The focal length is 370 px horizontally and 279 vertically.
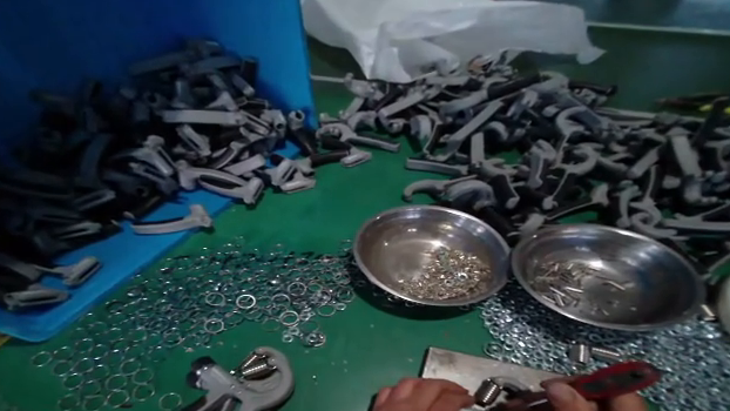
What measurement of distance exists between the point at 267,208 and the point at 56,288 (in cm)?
30.5

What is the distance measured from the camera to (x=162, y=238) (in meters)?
0.508

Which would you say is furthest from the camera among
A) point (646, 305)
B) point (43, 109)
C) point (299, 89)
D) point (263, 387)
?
point (299, 89)

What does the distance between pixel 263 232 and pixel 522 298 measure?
367mm

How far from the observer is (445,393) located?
26.4 cm

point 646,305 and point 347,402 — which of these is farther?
point 646,305

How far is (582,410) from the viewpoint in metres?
0.219

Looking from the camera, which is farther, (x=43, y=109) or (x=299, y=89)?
(x=299, y=89)

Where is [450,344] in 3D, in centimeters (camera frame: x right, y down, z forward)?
(9.5, 20.1, 36.8)

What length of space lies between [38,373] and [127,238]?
0.241 meters

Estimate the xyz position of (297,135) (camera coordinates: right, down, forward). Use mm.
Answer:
(-118, -152, 703)

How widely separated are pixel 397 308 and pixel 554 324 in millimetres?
178

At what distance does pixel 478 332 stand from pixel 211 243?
1.274 feet

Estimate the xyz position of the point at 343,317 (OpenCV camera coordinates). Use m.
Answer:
(-0.025, 0.172, 0.399)

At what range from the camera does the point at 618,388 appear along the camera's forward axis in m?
0.216

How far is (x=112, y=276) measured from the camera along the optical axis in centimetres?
44.7

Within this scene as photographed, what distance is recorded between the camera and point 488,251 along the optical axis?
1.512ft

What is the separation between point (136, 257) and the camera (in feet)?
1.565

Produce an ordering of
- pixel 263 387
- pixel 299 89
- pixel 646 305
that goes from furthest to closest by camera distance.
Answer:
pixel 299 89 → pixel 646 305 → pixel 263 387

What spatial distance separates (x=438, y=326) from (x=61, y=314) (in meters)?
0.440

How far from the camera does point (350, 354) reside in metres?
0.356

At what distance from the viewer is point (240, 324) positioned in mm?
389
